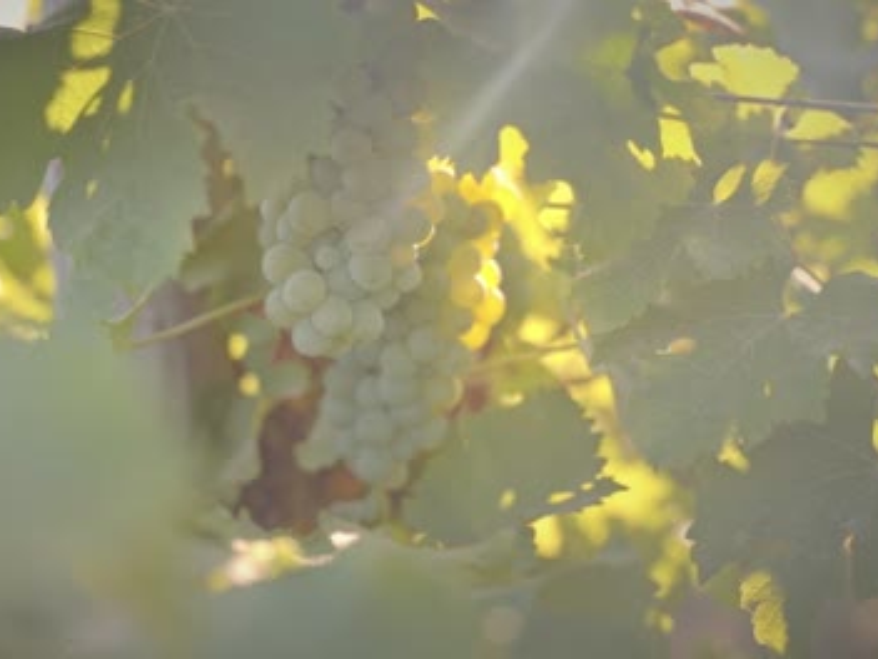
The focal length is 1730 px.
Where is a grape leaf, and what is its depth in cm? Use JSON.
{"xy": [742, 360], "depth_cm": 60.6}
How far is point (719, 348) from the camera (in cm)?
60.9
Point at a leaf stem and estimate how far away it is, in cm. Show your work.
Location: (198, 323)
Edges: (130, 345), (263, 295)
Size in pixels = sqrt((263 - 130)^2 + (345 - 295)^2) = 142 px
Physical size ≈ 5.5 cm
Depth = focal length * physical size / size in pixels = 1730 * 5.5 / 142 = 67.0 cm
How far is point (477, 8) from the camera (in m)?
0.583
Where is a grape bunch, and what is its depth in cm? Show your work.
Location: (415, 350)
Edges: (352, 470), (492, 203)
Size in pixels = sqrt((492 - 352)^2 + (470 - 203)^2) = 301 px
Physical size ≈ 11.5 cm
Depth = focal length * physical size / size in pixels = 1730 * 11.5 / 301 = 66.1 cm
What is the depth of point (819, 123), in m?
0.674
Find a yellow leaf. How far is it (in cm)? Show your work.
Location: (747, 73)
Edges: (689, 68), (796, 76)
Size in pixels = sqrt((796 - 689)^2 + (76 - 68)^2) = 107 px
Physical size ≈ 4.1 cm
Depth = focal length * physical size / size in pixels = 1730 * 4.1 / 107 = 66.3 cm
